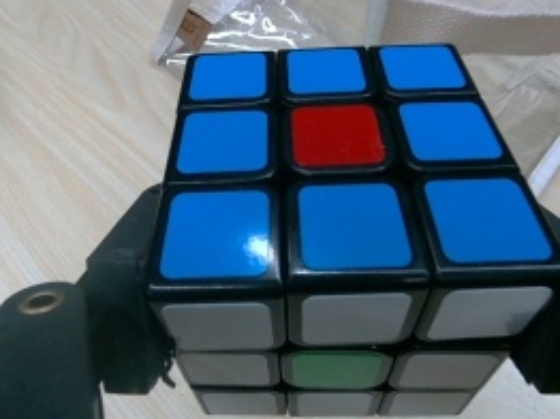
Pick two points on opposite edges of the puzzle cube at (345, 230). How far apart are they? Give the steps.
Actual size ≈ 5.9 cm
Edges: (153, 234), (549, 227)
Size in the image = √((549 - 153)² + (234 - 227)²) = 396 px
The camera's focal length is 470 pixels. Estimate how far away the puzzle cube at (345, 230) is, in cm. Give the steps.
Depth = focal length · actual size / size in the image = 470 · 5.9 / 396 = 7.0 cm
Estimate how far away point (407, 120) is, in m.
0.084
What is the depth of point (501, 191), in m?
0.074
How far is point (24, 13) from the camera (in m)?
0.347
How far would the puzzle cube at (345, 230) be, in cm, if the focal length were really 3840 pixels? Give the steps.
Depth = focal length · actual size / size in the image = 3840 · 5.9 / 396 = 57.2 cm
